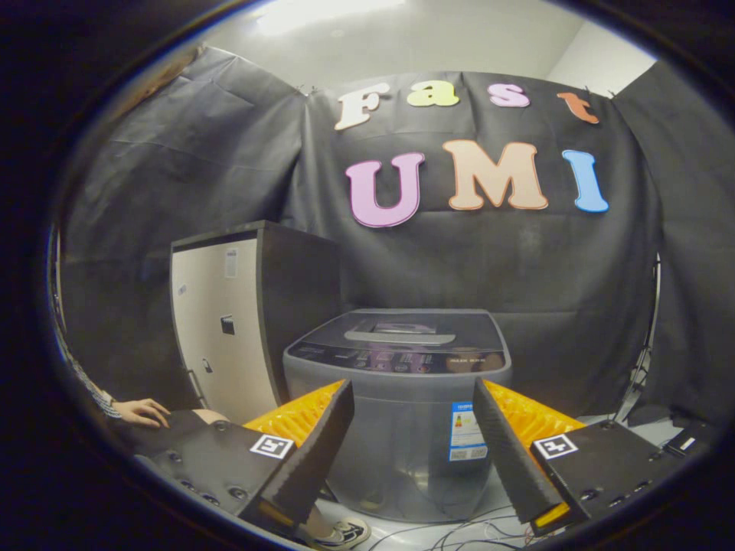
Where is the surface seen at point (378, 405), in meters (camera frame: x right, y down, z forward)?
(0.007, 0.209, 0.312)

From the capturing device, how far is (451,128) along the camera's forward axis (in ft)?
2.41

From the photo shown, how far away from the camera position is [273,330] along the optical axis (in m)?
0.41

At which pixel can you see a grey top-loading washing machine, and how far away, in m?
(401, 397), 0.301 m

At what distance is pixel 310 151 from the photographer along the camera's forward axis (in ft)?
2.96

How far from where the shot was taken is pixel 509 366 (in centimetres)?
28.2

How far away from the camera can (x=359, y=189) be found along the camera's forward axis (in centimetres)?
84.8

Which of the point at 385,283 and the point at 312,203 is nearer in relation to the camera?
the point at 385,283

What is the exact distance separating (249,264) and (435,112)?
90.5 cm

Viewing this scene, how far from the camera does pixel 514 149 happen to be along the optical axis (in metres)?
0.65

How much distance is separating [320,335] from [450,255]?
47.7 centimetres

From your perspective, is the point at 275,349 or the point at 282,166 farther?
the point at 282,166

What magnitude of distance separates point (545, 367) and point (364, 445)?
2.154 feet

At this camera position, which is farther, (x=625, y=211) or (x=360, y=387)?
(x=625, y=211)

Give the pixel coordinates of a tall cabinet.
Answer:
(233, 329)

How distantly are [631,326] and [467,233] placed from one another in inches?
28.96

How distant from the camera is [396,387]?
11.93 inches

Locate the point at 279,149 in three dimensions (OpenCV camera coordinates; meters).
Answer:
(-0.397, -0.593, 0.880)

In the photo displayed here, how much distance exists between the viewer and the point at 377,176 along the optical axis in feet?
2.73
